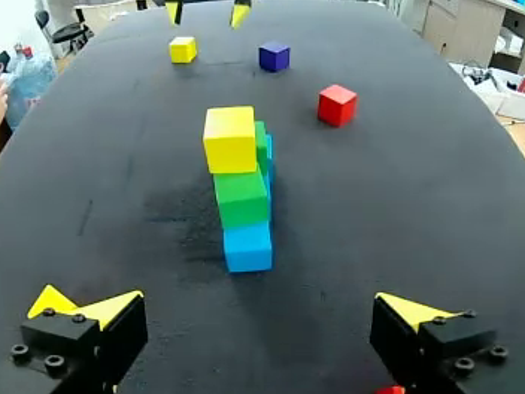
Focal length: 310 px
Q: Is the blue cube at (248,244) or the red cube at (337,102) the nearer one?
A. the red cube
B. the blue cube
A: B.
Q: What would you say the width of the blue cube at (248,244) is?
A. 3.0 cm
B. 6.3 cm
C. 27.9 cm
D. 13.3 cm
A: A.
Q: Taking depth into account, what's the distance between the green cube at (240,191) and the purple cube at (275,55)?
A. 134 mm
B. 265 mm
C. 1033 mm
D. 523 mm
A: B.
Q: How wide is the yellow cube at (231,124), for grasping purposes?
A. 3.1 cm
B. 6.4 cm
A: A.
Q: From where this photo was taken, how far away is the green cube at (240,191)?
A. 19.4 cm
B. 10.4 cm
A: A.
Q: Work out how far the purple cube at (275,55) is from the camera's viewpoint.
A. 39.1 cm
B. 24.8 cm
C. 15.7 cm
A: A.
